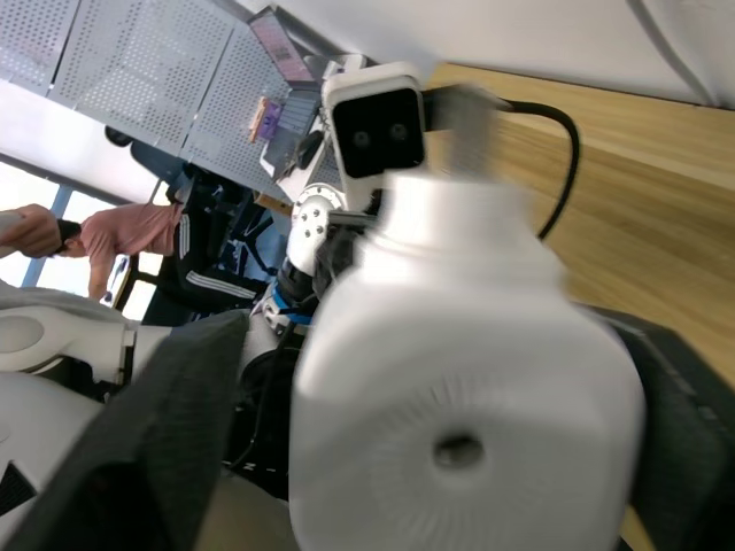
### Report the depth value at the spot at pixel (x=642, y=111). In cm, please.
The distance between the lens and the spot at pixel (x=642, y=111) is 37.7 cm.

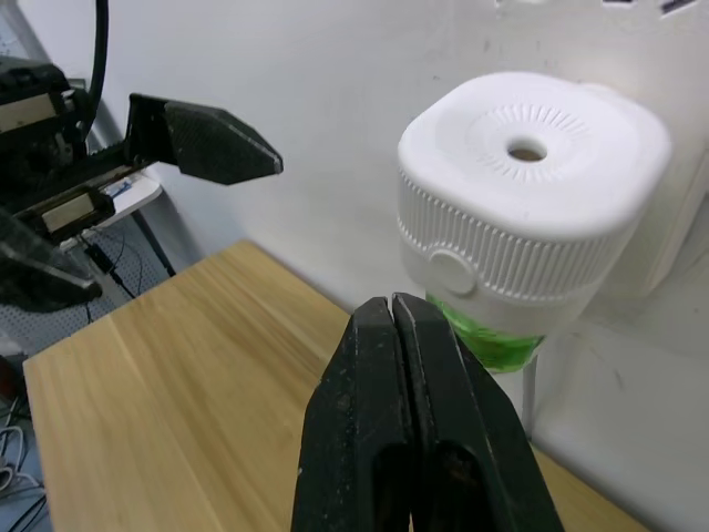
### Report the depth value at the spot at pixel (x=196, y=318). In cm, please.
The distance between the lens and the spot at pixel (x=196, y=318) is 46.8 cm.

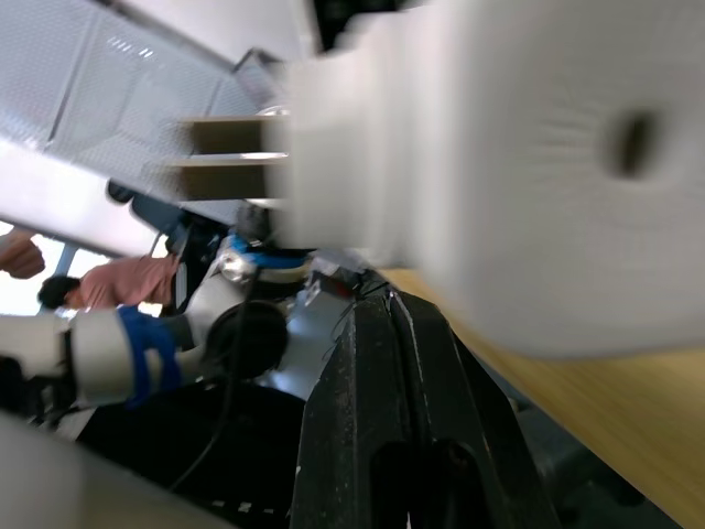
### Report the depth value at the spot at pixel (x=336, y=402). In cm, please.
The distance between the lens and the spot at pixel (x=336, y=402) is 6.4 cm.

